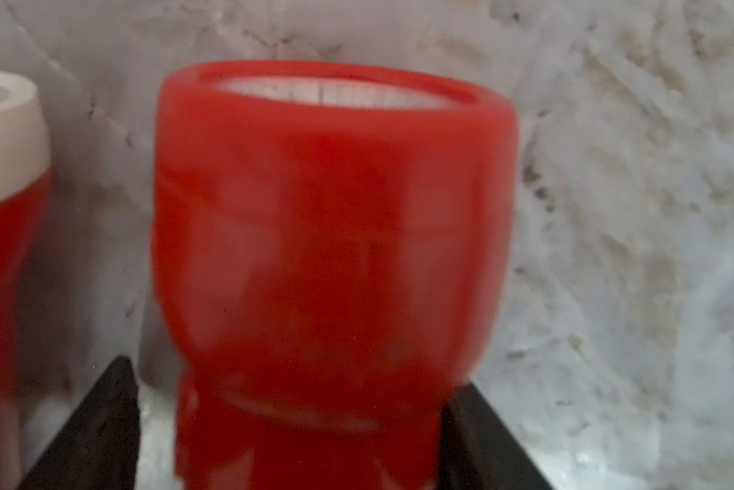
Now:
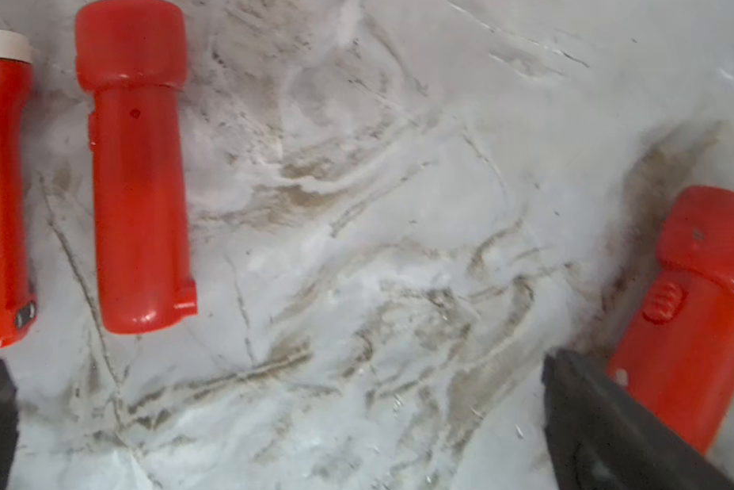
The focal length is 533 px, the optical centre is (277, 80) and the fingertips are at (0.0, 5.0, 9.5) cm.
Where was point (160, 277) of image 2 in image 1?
out of view
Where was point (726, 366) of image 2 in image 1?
out of view
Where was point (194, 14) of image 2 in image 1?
[491, 50]
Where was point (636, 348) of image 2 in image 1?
out of view
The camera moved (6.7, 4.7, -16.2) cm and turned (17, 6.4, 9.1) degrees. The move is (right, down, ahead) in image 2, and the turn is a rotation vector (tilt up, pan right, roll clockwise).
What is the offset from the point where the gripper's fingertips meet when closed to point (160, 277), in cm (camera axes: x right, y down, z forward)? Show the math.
In image 1: out of view, so can't triangulate
Depth ≈ 20.1 cm
Right of the camera ≈ -4.4 cm
Down from the camera ≈ 6.9 cm
From the fingertips = (right, down, depth) - fingertips = (-4.4, 6.9, 20.1) - (0.0, 5.0, 9.5) = (-4.4, 1.9, 10.6) cm
Between the fingers? no
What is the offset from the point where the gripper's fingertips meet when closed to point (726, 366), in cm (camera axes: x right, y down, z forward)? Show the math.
In image 1: out of view, so can't triangulate
Depth ≈ 19.2 cm
Right of the camera ≈ 16.3 cm
Down from the camera ≈ 9.6 cm
From the fingertips = (right, down, depth) - fingertips = (16.3, 9.6, 19.2) - (0.0, 5.0, 9.5) = (16.3, 4.6, 9.7) cm
Between the fingers? no
